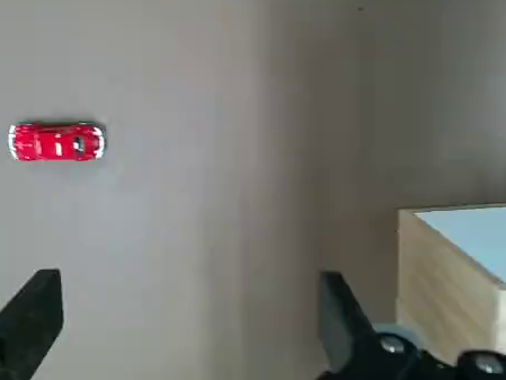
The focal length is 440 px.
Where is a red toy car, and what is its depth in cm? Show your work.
Location: (35, 141)
Opposite edges: (8, 142), (104, 142)
Size in pixels = 104 - 8 = 96 px
True size ≈ 11.9 cm
Depth = focal length × true size / size in pixels = 440 × 11.9 / 96 = 54.5 cm
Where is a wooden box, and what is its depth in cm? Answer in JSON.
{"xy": [473, 290], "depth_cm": 41.7}
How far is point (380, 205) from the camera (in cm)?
57.8
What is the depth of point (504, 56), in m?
0.54
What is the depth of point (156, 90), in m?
0.55
